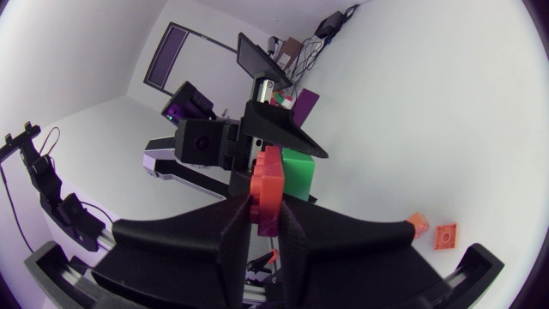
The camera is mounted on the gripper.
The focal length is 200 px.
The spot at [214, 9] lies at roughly 2241mm from the camera.
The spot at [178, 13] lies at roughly 2219mm from the camera.
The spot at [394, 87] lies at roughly 355mm from the camera.
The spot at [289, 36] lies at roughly 2020mm from the camera.
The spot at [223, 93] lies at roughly 2750mm from the camera.
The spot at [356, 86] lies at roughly 508mm from the camera.
